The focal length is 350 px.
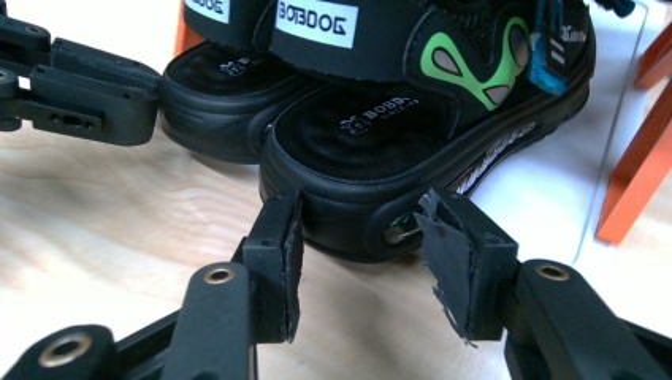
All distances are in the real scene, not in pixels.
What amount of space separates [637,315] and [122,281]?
0.190 m

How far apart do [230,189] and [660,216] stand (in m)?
0.186

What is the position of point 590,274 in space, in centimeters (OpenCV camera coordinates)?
(8.5, 2.8, 11.3)

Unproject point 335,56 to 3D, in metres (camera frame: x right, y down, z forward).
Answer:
(0.000, -0.037, 0.096)

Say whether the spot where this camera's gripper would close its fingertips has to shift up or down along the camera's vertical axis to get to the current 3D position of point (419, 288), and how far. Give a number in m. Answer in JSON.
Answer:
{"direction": "down", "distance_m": 0.030}

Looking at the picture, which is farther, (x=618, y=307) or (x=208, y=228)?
(x=208, y=228)

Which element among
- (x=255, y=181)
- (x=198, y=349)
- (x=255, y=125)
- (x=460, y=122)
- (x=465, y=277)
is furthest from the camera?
(x=255, y=181)

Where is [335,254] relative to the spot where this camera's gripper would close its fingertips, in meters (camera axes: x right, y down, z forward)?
(-0.009, 0.016, 0.007)

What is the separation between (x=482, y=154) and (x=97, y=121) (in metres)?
0.147

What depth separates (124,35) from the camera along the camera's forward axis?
0.283 metres

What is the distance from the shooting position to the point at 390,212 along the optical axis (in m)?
0.106

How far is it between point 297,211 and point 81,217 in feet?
0.433

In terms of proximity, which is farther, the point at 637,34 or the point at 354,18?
the point at 637,34

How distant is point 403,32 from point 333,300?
0.303 feet

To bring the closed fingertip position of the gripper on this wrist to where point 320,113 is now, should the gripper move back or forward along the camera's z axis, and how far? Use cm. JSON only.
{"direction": "forward", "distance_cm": 2.0}

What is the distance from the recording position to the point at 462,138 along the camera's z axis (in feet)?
0.390

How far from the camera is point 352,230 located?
0.363ft

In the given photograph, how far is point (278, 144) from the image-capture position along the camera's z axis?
12.0 centimetres

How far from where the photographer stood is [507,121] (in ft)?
0.411

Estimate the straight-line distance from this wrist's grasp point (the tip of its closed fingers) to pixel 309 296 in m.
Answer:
0.041

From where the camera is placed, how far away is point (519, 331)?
0.215ft

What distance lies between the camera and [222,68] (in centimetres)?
15.4

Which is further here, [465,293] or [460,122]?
[460,122]

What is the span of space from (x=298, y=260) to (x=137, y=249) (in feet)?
0.324

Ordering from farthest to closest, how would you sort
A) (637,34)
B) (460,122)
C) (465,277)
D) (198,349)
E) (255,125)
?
(637,34) > (255,125) > (460,122) > (465,277) > (198,349)

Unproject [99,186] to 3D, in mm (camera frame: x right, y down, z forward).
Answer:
(-119, -2, 173)

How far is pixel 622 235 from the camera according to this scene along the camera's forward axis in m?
0.116
